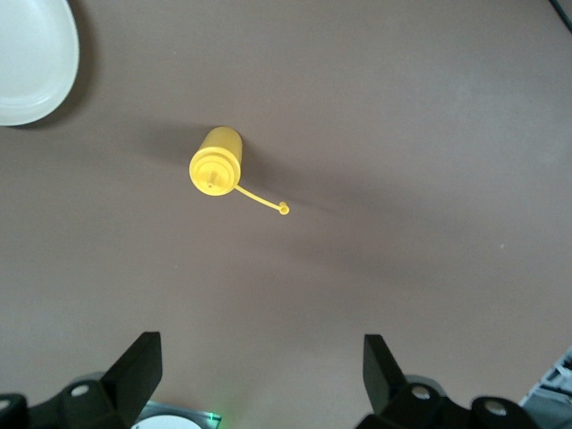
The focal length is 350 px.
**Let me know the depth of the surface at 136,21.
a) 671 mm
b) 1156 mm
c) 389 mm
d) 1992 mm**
c

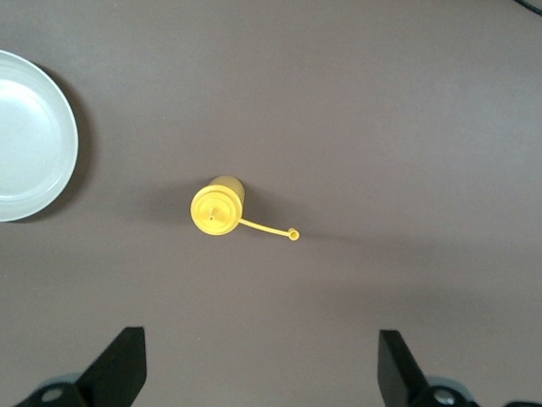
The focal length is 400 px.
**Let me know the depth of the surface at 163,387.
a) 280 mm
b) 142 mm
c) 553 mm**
c

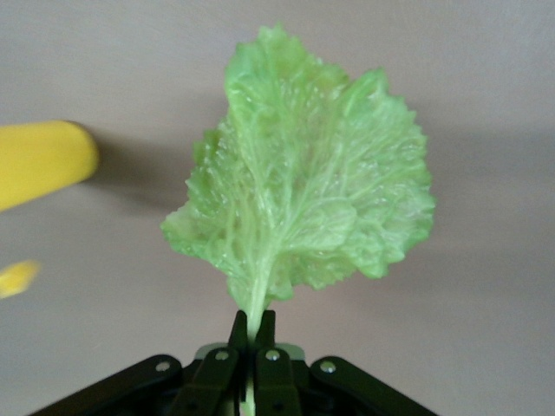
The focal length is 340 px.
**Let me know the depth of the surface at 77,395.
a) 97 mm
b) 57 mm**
a

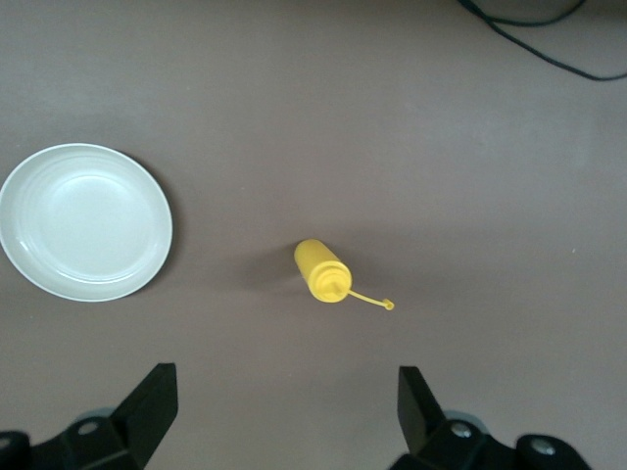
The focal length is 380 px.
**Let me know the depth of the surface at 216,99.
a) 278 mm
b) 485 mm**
b

